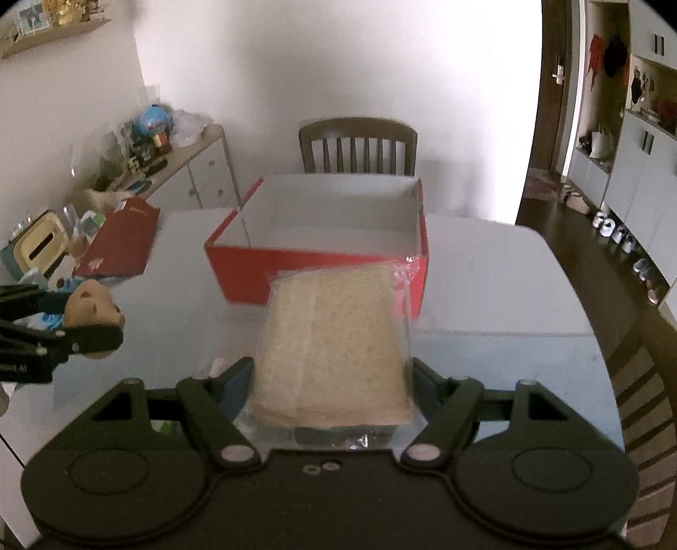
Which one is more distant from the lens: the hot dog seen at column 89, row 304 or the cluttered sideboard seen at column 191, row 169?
The cluttered sideboard is the farther one.
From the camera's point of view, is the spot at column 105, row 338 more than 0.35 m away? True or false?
false
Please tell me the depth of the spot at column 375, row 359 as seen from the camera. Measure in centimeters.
Estimated at 13.0 cm.
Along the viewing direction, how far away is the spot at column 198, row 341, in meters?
About 0.410 m.
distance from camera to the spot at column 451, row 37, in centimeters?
It's roughly 77.7 cm from the lens.
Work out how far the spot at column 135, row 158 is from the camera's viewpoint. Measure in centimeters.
Approximately 95.1 cm.
